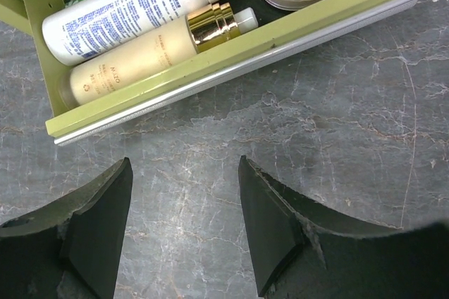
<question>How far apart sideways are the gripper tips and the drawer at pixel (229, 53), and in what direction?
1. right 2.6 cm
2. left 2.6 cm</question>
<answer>1</answer>
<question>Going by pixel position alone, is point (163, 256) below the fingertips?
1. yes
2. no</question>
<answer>1</answer>
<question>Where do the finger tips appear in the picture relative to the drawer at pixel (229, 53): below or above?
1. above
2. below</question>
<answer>2</answer>
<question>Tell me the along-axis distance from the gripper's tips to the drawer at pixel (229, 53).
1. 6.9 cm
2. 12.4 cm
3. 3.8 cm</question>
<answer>1</answer>
